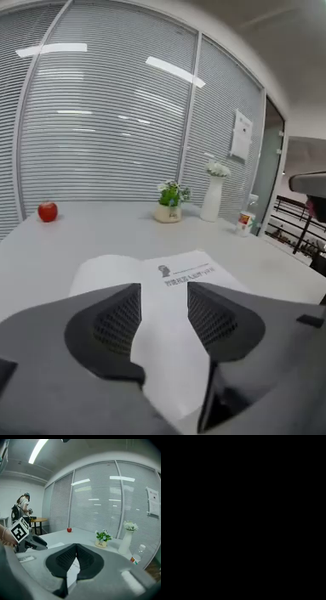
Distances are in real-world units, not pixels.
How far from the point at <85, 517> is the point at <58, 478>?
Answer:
74.5 inches.
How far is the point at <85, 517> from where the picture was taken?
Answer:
39.1 inches.
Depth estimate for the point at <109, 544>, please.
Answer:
20.4 inches.
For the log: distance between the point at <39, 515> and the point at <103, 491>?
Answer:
121.7 inches.
